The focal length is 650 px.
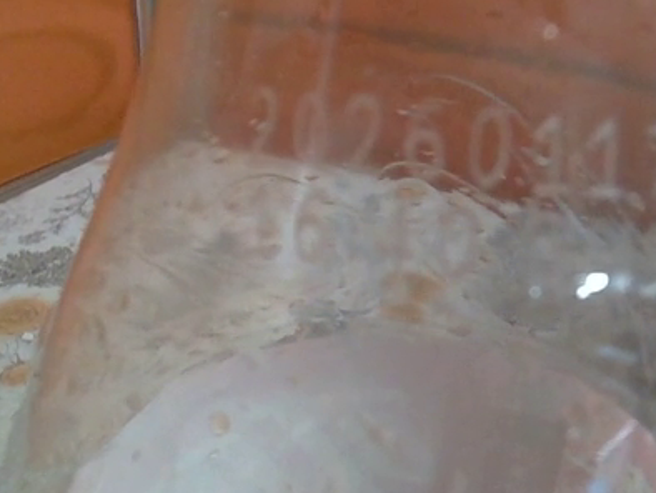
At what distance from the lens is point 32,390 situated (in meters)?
0.324

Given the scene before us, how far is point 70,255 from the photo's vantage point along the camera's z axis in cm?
45.7

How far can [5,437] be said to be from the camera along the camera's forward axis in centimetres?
30.1

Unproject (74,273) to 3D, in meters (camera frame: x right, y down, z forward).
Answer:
(-0.161, 0.018, 0.426)

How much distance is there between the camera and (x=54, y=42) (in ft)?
2.045

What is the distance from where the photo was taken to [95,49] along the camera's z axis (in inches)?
26.62

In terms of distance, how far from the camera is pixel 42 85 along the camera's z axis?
2.036 ft

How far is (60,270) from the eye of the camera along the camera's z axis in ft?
1.438

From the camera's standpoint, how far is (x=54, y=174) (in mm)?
588

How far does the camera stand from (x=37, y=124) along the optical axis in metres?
0.622

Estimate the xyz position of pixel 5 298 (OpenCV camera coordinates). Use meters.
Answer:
(-0.195, 0.033, 0.406)
